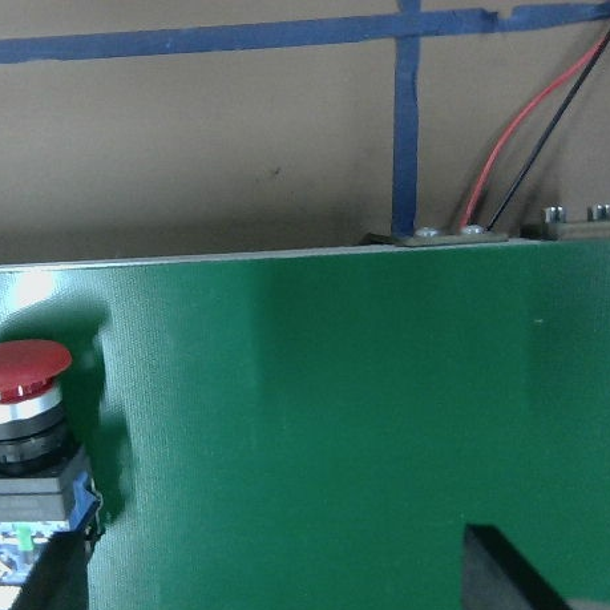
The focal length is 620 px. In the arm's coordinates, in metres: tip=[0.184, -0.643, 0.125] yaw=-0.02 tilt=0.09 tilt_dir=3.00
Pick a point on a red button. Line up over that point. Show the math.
Red button: pixel (7, 371)
Where the gripper would land: (273, 464)
Offset right in the picture: about -0.084 m
Offset up in the picture: about 0.039 m
Picture right, in the arm's axes = (cos(yaw), sin(yaw)) = (cos(-0.02), sin(-0.02)) = (1.000, -0.020)
Picture up, in the arm's axes = (-sin(yaw), cos(yaw)) = (0.020, 1.000)
Move = offset right * picture right + offset up * picture up = -0.084 * (1.000, -0.020) + 0.039 * (0.020, 1.000) = (-0.083, 0.041) m
Target = tip + move = (0.184, -0.643) + (-0.083, 0.041) = (0.101, -0.602) m
Distance to move = sqrt((-0.083)^2 + 0.041^2) = 0.093 m
Already lined up (within 0.02 m)? 0.093 >= 0.02, so no
